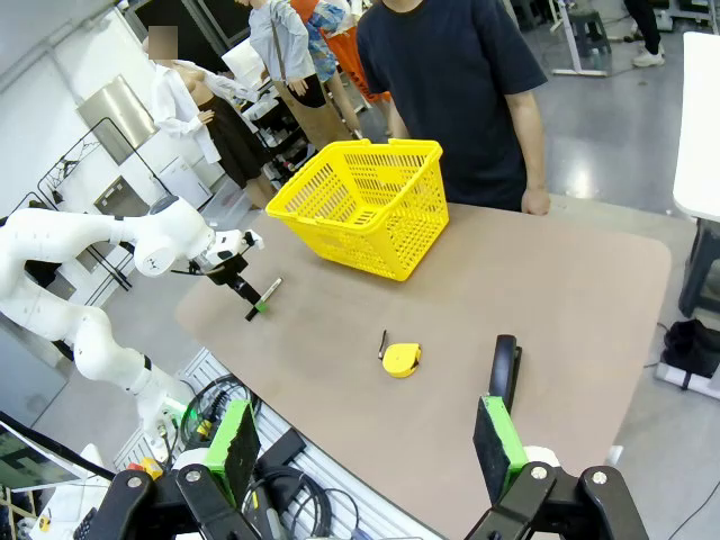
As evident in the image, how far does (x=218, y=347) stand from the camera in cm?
95.7

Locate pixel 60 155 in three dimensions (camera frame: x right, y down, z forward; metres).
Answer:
(-3.243, -1.316, 3.408)

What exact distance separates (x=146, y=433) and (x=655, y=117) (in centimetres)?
321.6

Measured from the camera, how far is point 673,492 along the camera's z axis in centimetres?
91.1

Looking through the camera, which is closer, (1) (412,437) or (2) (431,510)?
(2) (431,510)

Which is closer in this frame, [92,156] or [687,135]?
[687,135]

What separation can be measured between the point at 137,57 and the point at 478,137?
14.701 feet

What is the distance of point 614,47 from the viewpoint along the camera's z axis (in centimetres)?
286.0

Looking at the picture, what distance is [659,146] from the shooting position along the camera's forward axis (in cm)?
193.7

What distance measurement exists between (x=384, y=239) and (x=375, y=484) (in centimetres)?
40.8

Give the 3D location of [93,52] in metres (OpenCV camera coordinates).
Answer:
(-2.943, -2.488, 3.305)

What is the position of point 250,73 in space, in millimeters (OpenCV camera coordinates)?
(-945, -1748, 3103)

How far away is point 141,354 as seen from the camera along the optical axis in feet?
3.195

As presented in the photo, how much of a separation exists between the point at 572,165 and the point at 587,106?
76.8 centimetres

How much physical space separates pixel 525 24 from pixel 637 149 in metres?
2.881

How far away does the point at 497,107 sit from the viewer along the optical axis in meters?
0.905

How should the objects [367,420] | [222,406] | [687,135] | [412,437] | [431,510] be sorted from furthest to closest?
1. [222,406]
2. [687,135]
3. [367,420]
4. [412,437]
5. [431,510]

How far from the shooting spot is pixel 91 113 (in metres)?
3.506

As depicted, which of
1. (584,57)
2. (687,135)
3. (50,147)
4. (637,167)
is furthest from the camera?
(50,147)

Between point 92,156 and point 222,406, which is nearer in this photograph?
point 222,406

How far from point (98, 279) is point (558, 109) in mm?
4959

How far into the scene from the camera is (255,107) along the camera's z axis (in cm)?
302.9

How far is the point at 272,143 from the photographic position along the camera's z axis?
3.150m
